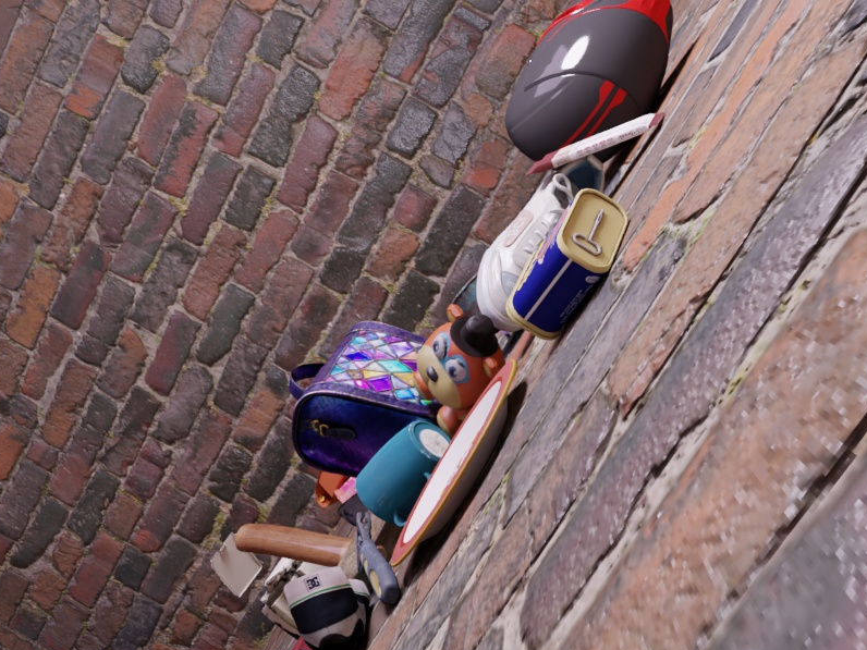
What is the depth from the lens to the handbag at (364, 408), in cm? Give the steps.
Edges: (357, 323), (357, 475)
True size parallel to the image plane ≈ 20.0 cm
Apparent size = 475 − 323 = 152 px
Focal length ≈ 1000 px
Depth = focal length × true size ÷ apparent size = 1000 × 20.0 ÷ 152 = 131.6 cm
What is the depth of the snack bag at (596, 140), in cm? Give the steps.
Edges: (527, 172), (662, 117)
True size parallel to the image plane ≈ 16.5 cm
Apparent size = √((662 − 527)² + (172 − 117)²) = 146 px
Depth = focal length × true size ÷ apparent size = 1000 × 16.5 ÷ 146 = 113.0 cm
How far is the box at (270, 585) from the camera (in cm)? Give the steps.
Edges: (231, 534), (298, 636)
True size parallel to the image plane ≈ 17.9 cm
Apparent size = √((298 − 231)² + (636 − 534)²) = 122 px
Depth = focal length × true size ÷ apparent size = 1000 × 17.9 ÷ 122 = 146.7 cm
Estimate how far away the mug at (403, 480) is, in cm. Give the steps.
Edges: (427, 420), (373, 514)
True size parallel to the image plane ≈ 12.2 cm
Apparent size = √((427 − 373)² + (514 − 420)²) = 108 px
Depth = focal length × true size ÷ apparent size = 1000 × 12.2 ÷ 108 = 113.0 cm
